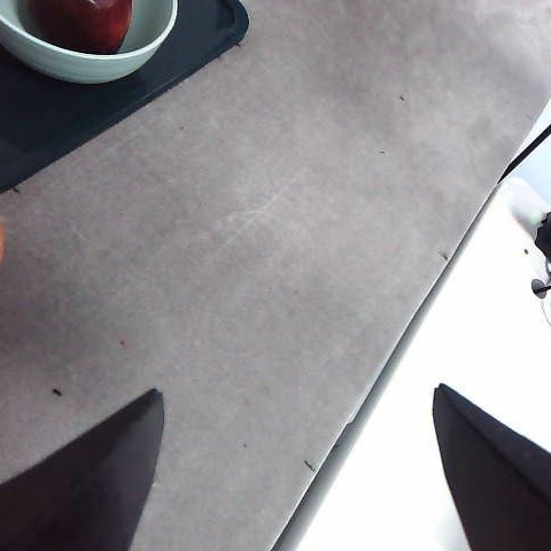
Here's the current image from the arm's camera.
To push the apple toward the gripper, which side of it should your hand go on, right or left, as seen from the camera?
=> Left.
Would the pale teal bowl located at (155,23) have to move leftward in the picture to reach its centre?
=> No.
